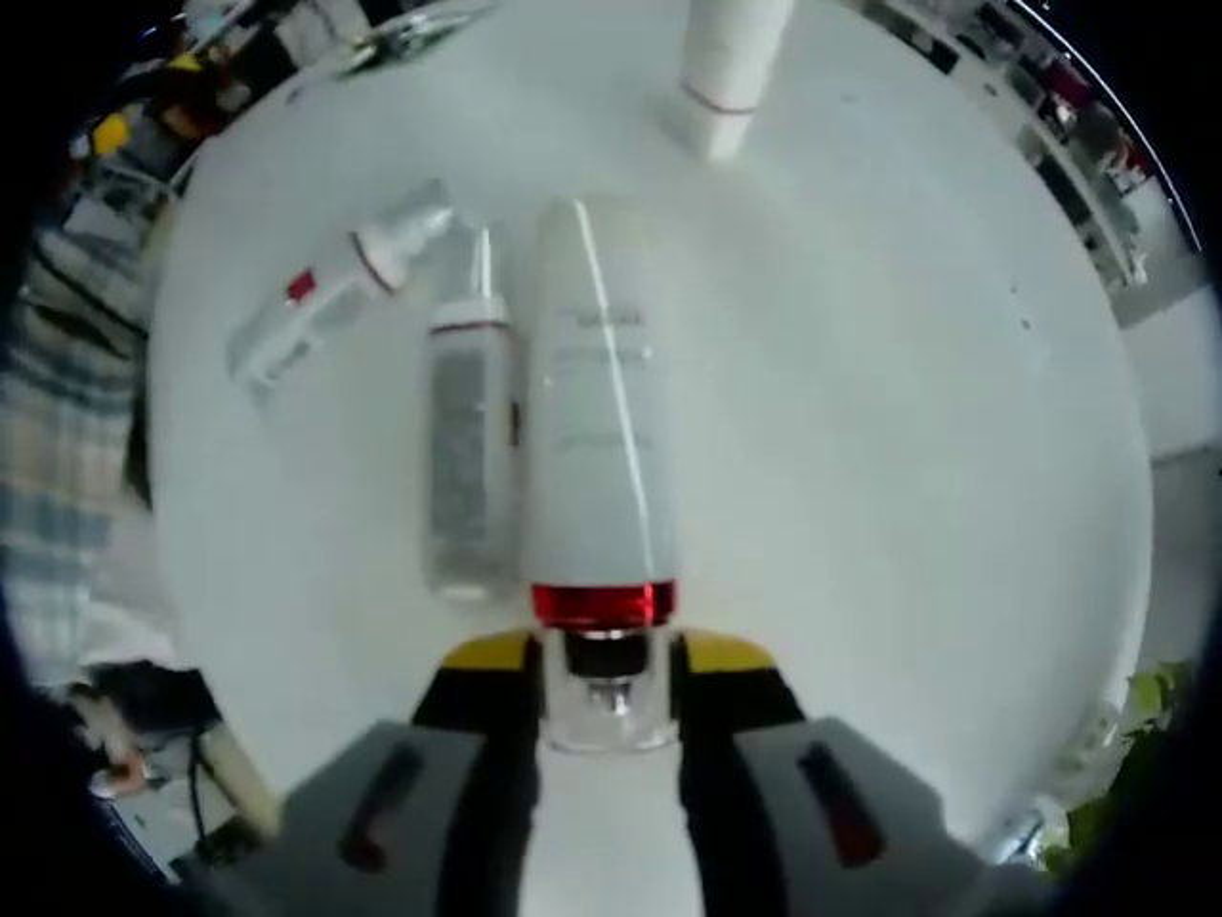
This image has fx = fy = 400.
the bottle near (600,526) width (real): 1.4 in.
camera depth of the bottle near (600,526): 3.7 in.
